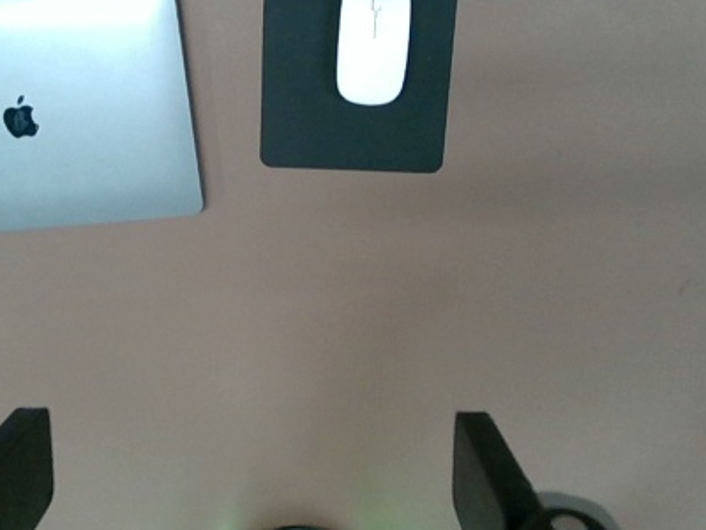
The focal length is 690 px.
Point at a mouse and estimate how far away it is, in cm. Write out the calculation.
Position in the image: (373, 37)
Opposite edges: (339, 34), (408, 38)
Apparent size = sqrt((408 - 339)^2 + (38 - 34)^2) = 69 px
Actual size ≈ 5.8 cm
Depth = focal length * actual size / apparent size = 690 * 5.8 / 69 = 58.0 cm
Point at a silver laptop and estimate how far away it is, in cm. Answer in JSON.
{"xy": [29, 108], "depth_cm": 60.2}
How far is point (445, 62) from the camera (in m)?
0.59
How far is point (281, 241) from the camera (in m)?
0.64
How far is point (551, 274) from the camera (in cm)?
64.9
